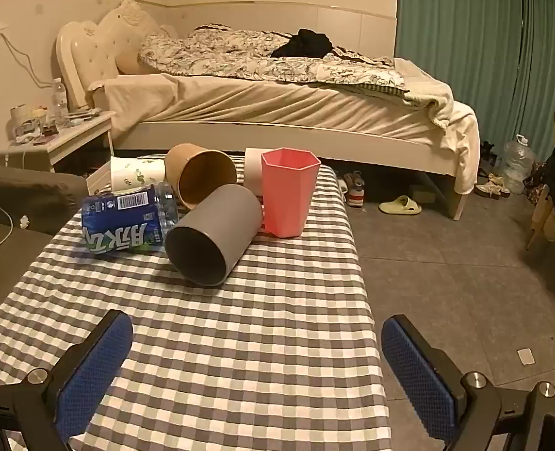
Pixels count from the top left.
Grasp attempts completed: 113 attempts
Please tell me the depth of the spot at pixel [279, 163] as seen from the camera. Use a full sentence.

The spot at pixel [279, 163] appears at a camera distance of 14.4 inches.

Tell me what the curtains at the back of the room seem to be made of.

The curtains seem to be made of fabric.

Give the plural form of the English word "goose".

The plural of "goose" is "geese".

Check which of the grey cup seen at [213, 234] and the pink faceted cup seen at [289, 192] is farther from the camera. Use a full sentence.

Of the pair the grey cup seen at [213, 234] and the pink faceted cup seen at [289, 192], the one farther out is the pink faceted cup.

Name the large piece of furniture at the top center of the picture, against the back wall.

It is a bed with rumpled bedding on it.

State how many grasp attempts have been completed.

113 grasp attempts have been completed.

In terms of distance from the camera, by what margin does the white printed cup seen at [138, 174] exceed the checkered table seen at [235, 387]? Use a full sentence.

The distance from the camera to the white printed cup seen at [138, 174] exceeds that to the checkered table seen at [235, 387] by 7.1 inches.

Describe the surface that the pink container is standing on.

It is standing on a table covered with a grey and white checkered cloth.

